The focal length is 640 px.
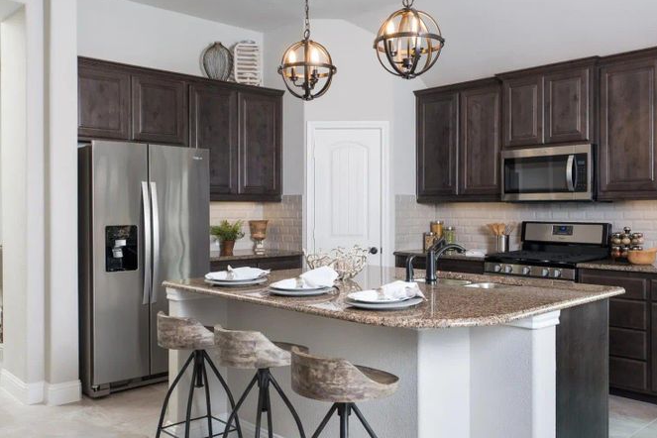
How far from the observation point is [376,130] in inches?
232

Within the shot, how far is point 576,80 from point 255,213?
317cm

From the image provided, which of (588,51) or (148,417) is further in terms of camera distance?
(588,51)

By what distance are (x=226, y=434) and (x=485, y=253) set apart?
11.0 ft

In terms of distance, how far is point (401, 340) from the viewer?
8.73 feet

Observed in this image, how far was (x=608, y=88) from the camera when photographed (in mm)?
4657

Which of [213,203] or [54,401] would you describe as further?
[213,203]

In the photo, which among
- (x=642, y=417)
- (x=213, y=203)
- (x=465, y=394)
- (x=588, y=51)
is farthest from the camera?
(x=213, y=203)

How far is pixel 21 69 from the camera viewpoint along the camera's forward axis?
14.5 ft

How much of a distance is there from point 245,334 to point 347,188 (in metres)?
3.45

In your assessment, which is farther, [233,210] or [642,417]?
[233,210]

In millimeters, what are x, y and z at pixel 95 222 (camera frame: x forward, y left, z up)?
(4405, 1582, -24)

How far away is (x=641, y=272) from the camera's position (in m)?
4.17

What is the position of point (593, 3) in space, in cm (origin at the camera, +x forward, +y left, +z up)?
(446, -186, 151)

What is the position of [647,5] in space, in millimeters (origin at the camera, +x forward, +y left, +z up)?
(4266, -2151, 1439)

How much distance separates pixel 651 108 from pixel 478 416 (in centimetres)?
284

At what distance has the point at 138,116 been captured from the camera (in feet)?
16.6

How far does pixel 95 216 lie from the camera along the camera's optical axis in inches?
173

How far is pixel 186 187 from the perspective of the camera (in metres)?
4.88

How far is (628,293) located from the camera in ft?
13.9

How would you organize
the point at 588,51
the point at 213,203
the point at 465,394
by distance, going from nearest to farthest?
the point at 465,394 < the point at 588,51 < the point at 213,203

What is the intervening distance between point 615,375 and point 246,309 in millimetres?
2605

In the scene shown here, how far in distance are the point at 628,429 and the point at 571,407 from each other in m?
1.22
